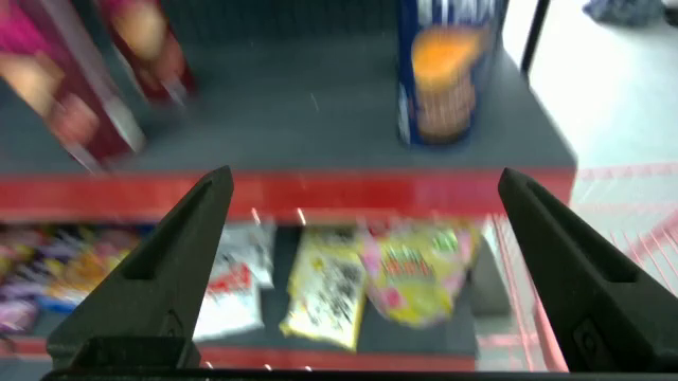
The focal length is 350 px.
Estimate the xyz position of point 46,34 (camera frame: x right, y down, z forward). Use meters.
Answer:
(-0.215, -0.116, 0.258)

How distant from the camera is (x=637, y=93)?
2.03 m

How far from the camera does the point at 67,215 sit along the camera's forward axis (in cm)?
34.1

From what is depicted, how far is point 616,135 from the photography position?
1804 mm

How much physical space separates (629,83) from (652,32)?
0.74 m

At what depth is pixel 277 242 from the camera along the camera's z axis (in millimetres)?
759

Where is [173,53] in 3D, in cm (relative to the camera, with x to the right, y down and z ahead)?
(-18.0, -15.1, 38.1)

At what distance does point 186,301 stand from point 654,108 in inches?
102.66

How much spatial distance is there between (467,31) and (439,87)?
4.1 cm

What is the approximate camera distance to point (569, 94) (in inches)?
82.10

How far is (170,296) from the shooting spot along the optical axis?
0.08m

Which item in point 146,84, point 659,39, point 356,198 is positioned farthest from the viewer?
point 659,39

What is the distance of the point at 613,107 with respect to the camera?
1.96m

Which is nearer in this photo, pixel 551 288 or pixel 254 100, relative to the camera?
pixel 551 288

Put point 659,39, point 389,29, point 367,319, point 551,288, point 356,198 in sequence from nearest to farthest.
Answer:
1. point 551,288
2. point 356,198
3. point 389,29
4. point 367,319
5. point 659,39

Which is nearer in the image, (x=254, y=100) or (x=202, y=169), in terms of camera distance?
(x=202, y=169)

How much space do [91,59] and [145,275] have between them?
29.0 cm

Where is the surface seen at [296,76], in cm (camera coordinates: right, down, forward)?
(-5.1, -14.3, 43.6)

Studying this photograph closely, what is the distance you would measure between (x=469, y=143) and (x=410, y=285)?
323 mm

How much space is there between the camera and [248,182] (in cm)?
30.2

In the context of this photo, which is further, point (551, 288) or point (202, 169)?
point (202, 169)

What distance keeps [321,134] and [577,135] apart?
1.99 meters

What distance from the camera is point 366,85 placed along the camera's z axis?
399 mm
